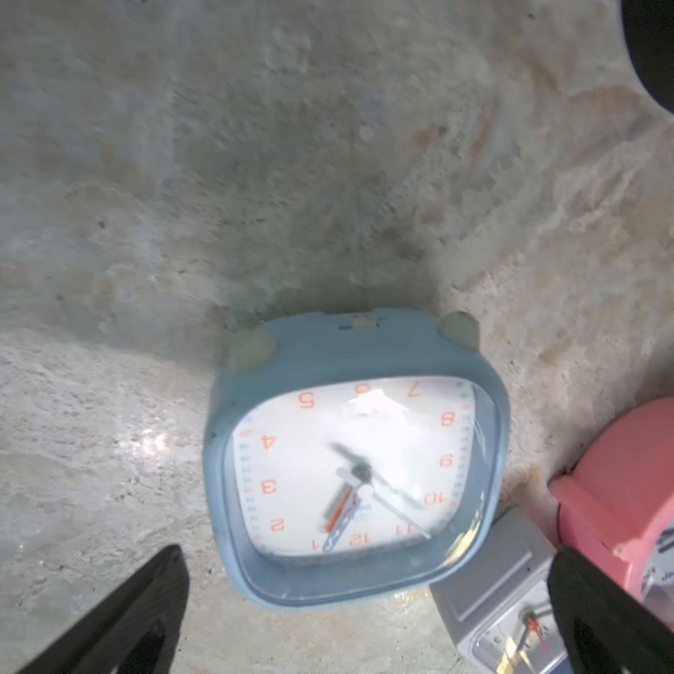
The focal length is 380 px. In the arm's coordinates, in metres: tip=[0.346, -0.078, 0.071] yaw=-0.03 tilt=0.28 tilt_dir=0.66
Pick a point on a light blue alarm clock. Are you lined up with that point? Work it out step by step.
Light blue alarm clock: pixel (358, 424)
Going straight down, the gripper lands at: (350, 491)
Error right in the picture ≈ 0.002 m
Error up in the picture ≈ 0.022 m
Picture right, in the arm's axes = (cos(yaw), sin(yaw)) = (cos(-0.03), sin(-0.03)) = (1.000, -0.030)
Picture up, in the arm's axes = (-sin(yaw), cos(yaw)) = (0.030, 1.000)
Move = error right × picture right + error up × picture up = 0.002 × (1.000, -0.030) + 0.022 × (0.030, 1.000) = (0.003, 0.022) m
New position = tip + move = (0.346, -0.078) + (0.003, 0.022) = (0.349, -0.056) m
Distance to move = √(0.003² + 0.022²) = 0.022 m
Lined up (within 0.02 m)? 0.022 ≥ 0.02, so no
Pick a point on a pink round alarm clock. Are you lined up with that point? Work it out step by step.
Pink round alarm clock: pixel (639, 515)
Going straight down, the gripper lands at: (350, 491)
Error right in the picture ≈ 0.126 m
Error up in the picture ≈ -0.037 m
Picture right, in the arm's axes = (cos(yaw), sin(yaw)) = (cos(-0.03), sin(-0.03)) = (1.000, -0.030)
Picture up, in the arm's axes = (-sin(yaw), cos(yaw)) = (0.030, 1.000)
Move = error right × picture right + error up × picture up = 0.126 × (1.000, -0.030) + (-0.037) × (0.030, 1.000) = (0.125, -0.041) m
New position = tip + move = (0.346, -0.078) + (0.125, -0.041) = (0.471, -0.119) m
Distance to move = √(0.125² + (-0.041)²) = 0.132 m
Lined up (within 0.02 m)? 0.132 ≥ 0.02, so no
